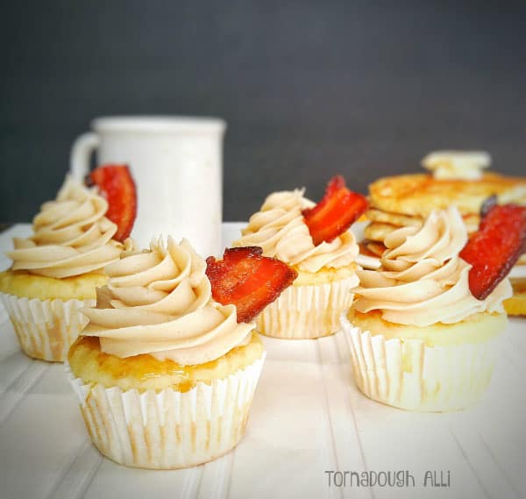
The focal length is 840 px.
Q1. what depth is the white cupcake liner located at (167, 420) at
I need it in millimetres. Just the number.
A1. 296

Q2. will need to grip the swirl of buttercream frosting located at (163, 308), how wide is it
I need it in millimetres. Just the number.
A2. 56

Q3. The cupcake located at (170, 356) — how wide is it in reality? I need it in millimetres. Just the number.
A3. 67

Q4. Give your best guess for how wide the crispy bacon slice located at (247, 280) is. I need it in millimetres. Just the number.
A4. 31

